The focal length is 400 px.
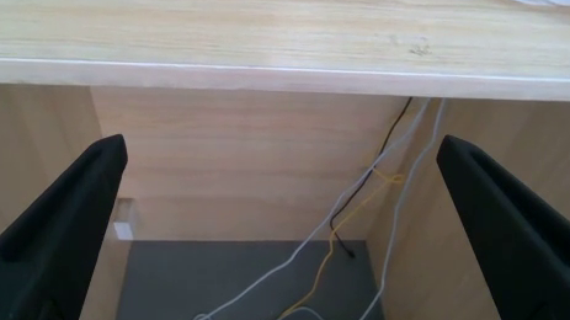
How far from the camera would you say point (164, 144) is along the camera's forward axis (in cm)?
84.7

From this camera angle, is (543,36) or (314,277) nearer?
(543,36)

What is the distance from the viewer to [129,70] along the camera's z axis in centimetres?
27.4

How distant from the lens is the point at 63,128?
600 millimetres

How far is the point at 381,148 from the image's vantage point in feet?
3.041

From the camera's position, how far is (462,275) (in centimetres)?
75.1

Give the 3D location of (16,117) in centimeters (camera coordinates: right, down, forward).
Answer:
(-33.0, -5.2, 46.5)

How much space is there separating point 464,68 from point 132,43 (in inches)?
9.16

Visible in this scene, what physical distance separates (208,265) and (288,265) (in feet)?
0.712

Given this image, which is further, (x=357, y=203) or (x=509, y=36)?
(x=357, y=203)

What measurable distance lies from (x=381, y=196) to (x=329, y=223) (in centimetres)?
16.0

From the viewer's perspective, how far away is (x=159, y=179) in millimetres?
924

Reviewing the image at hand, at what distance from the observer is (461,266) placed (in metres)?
0.755

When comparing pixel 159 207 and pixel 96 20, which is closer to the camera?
pixel 96 20

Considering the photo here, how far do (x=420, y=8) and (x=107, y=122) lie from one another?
0.647 metres

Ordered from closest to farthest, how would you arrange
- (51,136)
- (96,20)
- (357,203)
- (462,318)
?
(96,20), (51,136), (462,318), (357,203)

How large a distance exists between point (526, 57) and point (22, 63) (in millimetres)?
355

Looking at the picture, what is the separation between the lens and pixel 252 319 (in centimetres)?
100.2

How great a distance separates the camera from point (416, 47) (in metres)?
0.297

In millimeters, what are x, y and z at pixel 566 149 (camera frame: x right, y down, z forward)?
(359, -13, 543)

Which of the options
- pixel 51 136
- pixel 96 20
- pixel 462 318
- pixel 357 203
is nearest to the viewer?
pixel 96 20

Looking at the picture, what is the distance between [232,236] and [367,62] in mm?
921

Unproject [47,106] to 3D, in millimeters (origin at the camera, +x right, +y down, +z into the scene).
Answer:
(-338, -76, 543)
